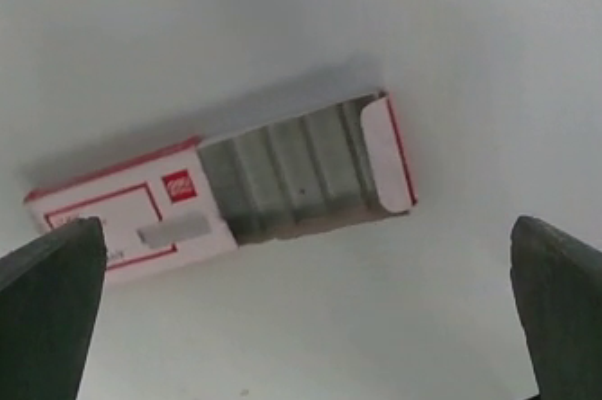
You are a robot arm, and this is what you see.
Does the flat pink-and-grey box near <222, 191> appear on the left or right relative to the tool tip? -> Left
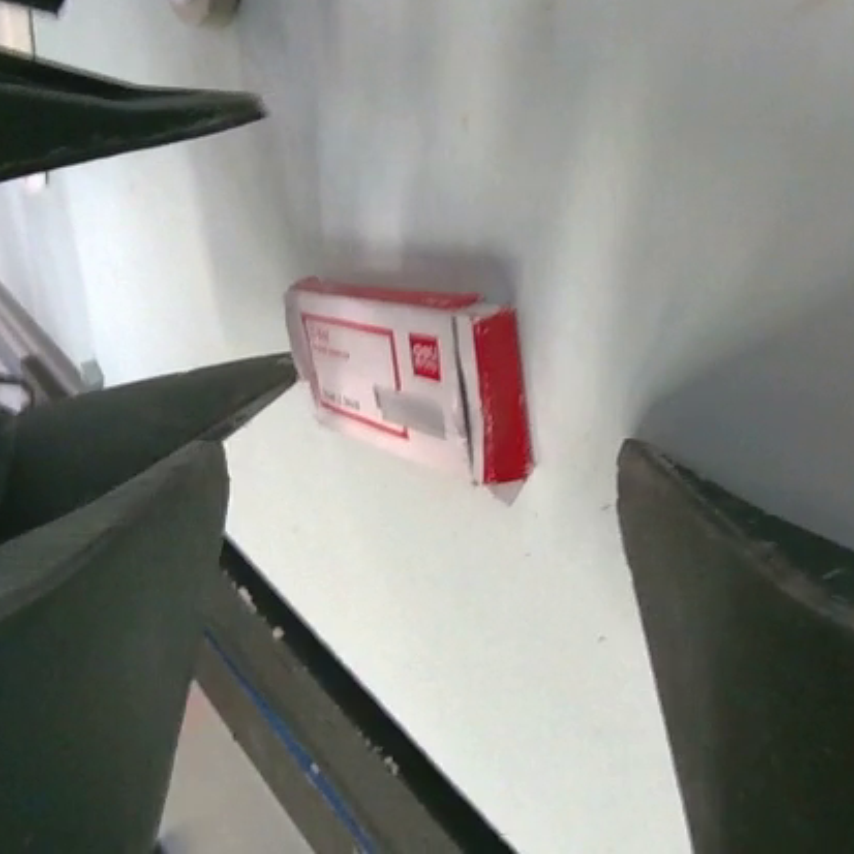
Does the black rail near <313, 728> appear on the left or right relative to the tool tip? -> Left
